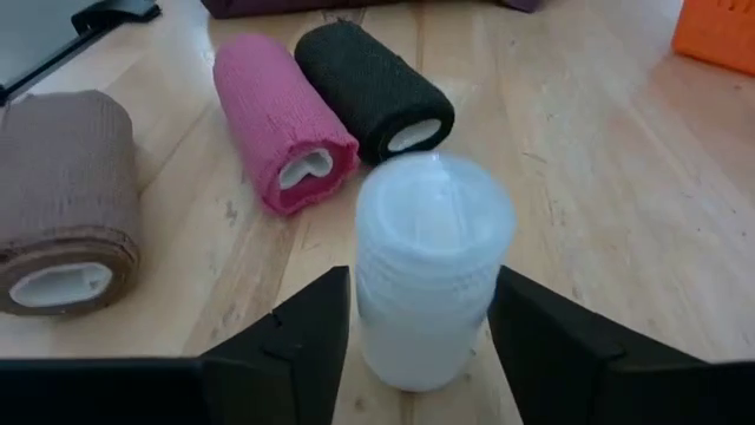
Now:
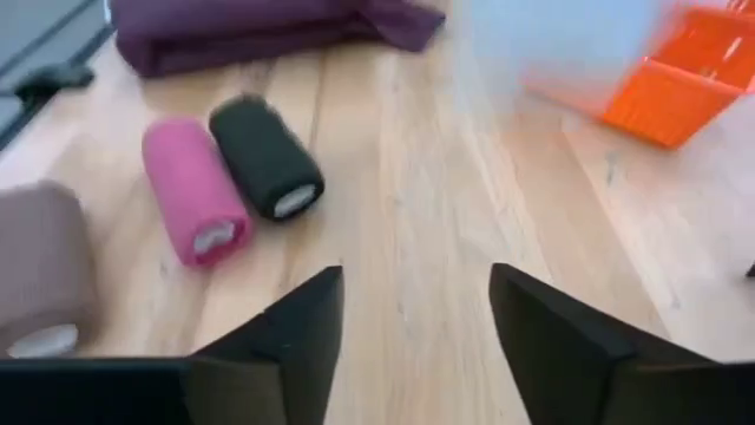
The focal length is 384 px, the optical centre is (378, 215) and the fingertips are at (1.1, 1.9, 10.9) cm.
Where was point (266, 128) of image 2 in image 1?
[371, 49]
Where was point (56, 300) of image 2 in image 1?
[82, 224]
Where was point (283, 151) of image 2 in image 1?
[397, 74]
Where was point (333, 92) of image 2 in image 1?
[435, 42]
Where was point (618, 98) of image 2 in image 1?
out of view
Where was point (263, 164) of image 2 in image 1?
[371, 88]
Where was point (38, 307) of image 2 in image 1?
[56, 230]
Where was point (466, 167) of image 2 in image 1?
[624, 124]
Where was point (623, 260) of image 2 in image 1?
out of view
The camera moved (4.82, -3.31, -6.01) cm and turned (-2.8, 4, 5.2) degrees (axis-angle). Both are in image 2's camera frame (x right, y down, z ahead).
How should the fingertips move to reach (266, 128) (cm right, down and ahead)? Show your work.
Match in image 1: (371, 49)
Lens distortion: small
With the camera's turn undone = (371, 49) rotated by (2.8, -4, -5.2) degrees = (327, 28)
Parallax in y = 28 - 128 = -100 px
Pixels from centre = 28 - 215 = -187 px
Depth = (focal length * move down - pixels from centre * move ahead) / parallax = (384 * (-3.31) - (-187) * (-6.01)) / (-100) = (-1271.04 - 1123.87) / (-100) = -2394.91 / (-100) = 23.9 cm
Right of the camera = (x - centre x) * depth / focal length = (266 - 378) * 23.9 / 384 = -7.0 cm
Down from the camera = (y - centre y) * depth / focal length = (128 - 215) * 23.9 / 384 = -5.4 cm
Offset = (right, down, depth) - fingertips = (-7.0, -5.4, 23.9) - (1.1, 1.9, 10.9) = (-8.1, -7.3, 13.0) cm
Between the fingers? no
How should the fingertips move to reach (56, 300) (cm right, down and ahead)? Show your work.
Match in image 1: (82, 224)
Lens distortion: small
With the camera's turn undone = (82, 224) rotated by (2.8, -4, -5.2) degrees = (39, 235)
Parallax in y = 235 - 300 = -65 px
Pixels from centre = 235 - 215 = 20 px
Depth = (focal length * move down - pixels from centre * move ahead) / parallax = (384 * (-3.31) - 20 * (-6.01)) / (-65) = (-1271.04 - (-120.2)) / (-65) = -1150.84 / (-65) = 17.7 cm
Right of the camera ~ -15.1 cm
Down from the camera ~ 4.0 cm
Offset = (right, down, depth) - fingertips = (-15.1, 4.0, 17.7) - (1.1, 1.9, 10.9) = (-16.2, 2.1, 6.8) cm
Between the fingers? no
